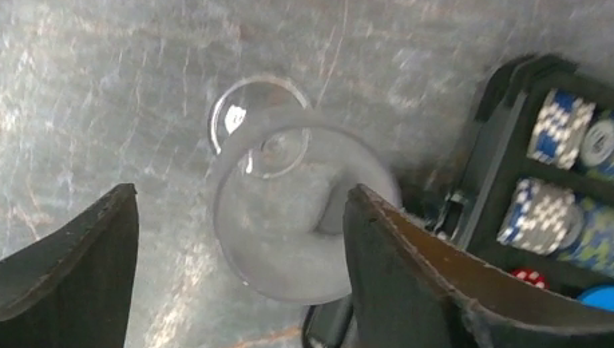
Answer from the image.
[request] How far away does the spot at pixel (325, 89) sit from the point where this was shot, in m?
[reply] The camera's distance to the spot at pixel (325, 89) comes out to 0.370 metres.
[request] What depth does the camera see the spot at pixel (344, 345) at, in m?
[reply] From the look of it, the spot at pixel (344, 345) is 0.380 metres from the camera.
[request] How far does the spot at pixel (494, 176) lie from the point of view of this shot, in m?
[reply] The spot at pixel (494, 176) lies at roughly 0.342 metres from the camera.
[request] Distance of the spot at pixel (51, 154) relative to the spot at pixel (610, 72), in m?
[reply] The direct distance between the spot at pixel (610, 72) and the spot at pixel (51, 154) works out to 0.367 metres.
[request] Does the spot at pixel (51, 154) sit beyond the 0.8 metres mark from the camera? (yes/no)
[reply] no
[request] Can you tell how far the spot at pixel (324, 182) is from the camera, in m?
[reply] The picture puts the spot at pixel (324, 182) at a depth of 0.375 metres.
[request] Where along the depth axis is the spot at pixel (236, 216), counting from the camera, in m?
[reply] From where the picture was taken, the spot at pixel (236, 216) is about 0.371 metres away.
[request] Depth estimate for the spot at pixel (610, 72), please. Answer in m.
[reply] From where the picture was taken, the spot at pixel (610, 72) is about 0.396 metres away.
